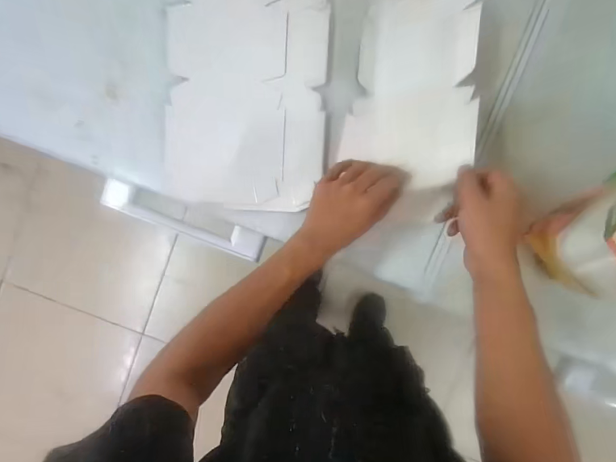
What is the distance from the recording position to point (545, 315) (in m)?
0.628

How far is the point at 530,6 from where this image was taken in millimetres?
608

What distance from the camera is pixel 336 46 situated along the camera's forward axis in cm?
58.2

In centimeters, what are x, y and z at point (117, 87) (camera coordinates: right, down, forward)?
(-29.7, -22.0, 59.2)

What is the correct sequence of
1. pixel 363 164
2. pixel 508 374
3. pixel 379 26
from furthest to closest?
1. pixel 379 26
2. pixel 363 164
3. pixel 508 374

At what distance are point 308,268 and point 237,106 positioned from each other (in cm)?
29.4

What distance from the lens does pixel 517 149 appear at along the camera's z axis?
0.611m

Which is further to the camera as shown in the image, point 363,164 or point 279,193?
point 279,193

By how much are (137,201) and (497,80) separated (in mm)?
589

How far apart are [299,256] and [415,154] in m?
0.221

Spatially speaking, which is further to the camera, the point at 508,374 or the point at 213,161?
the point at 213,161

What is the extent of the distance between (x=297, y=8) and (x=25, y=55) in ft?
1.389

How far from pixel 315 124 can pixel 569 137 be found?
37.8 cm

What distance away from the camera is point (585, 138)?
1.920 feet

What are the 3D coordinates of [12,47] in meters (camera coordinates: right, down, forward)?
(-0.455, -0.279, 0.586)

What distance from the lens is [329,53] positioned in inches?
22.97

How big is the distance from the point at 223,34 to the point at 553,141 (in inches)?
20.37

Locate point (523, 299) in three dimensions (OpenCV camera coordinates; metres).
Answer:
(0.218, 0.072, 0.384)

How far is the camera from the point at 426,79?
0.549 meters

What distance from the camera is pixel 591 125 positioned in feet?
1.926

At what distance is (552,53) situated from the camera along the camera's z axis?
60.7 centimetres

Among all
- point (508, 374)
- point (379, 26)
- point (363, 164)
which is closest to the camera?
point (508, 374)
